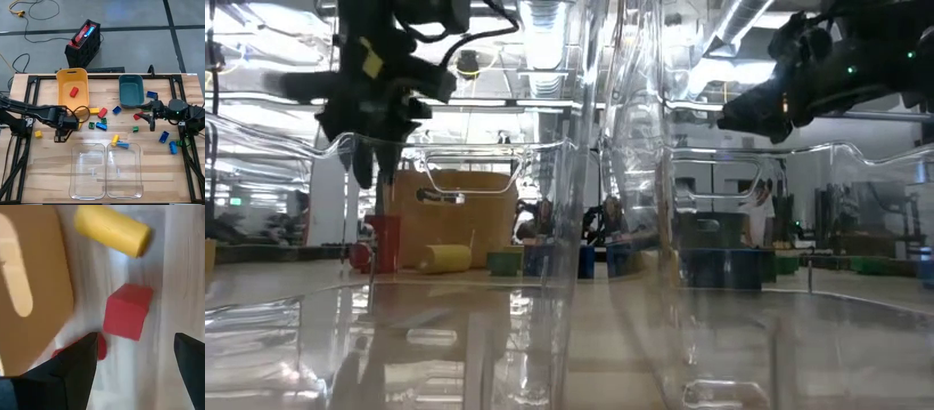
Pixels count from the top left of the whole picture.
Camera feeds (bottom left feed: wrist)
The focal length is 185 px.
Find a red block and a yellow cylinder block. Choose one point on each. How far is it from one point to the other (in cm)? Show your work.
Red block: at (128, 310), depth ≈ 14.0 cm
Yellow cylinder block: at (111, 230), depth ≈ 15.3 cm
Offset in the image plane ≈ 6.7 cm
Depth offset = 15.3 - 14.0 = 1.3 cm
Straight-line distance = √(offset in the image plane² + depth offset²) = √(6.7² + 1.3²) = 6.8 cm
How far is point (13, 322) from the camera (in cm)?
11.5
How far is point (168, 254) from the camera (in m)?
0.175
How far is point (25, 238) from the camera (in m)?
0.132
